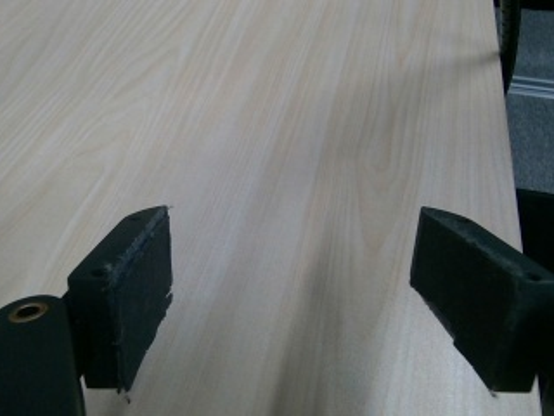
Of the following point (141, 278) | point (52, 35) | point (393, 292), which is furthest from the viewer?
point (52, 35)

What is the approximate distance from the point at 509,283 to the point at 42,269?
20.0 cm

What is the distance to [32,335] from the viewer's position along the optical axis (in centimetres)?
5.8

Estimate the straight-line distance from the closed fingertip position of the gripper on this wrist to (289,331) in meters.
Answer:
0.07

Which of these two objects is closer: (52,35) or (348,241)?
(348,241)

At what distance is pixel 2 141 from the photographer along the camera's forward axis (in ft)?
0.78

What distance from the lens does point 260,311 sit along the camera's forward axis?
0.17 m

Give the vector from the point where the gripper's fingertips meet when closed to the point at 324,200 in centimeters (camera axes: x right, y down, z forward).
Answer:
(2.1, -1.2, 9.3)

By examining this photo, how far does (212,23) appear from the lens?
0.31m

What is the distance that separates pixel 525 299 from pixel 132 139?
0.23m

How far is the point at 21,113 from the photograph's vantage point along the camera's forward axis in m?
0.25

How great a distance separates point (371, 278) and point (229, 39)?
0.22 meters

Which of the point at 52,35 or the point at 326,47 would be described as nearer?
the point at 326,47

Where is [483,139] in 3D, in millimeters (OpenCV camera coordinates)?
(123, -41, 229)

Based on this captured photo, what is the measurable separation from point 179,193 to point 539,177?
1.16 m

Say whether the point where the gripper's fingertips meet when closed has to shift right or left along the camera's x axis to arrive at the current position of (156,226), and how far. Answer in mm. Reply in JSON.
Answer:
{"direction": "left", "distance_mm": 33}

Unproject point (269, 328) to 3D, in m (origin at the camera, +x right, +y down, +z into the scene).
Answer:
(-0.004, 0.054, 0.167)

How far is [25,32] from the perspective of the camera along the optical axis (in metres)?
0.31

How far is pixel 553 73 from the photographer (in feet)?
4.33

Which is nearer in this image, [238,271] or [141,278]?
[141,278]

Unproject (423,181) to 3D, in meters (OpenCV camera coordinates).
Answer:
(0.081, -0.015, 0.212)

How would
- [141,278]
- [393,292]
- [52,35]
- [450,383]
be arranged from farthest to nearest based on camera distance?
[52,35] → [393,292] → [450,383] → [141,278]

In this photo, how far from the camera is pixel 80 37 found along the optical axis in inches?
12.07

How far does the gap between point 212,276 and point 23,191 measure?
130 millimetres

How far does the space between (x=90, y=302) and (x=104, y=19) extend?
334 millimetres

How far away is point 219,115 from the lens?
0.25 m

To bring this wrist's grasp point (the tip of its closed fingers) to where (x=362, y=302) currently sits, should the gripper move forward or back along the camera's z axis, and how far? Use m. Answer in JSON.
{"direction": "forward", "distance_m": 0.060}
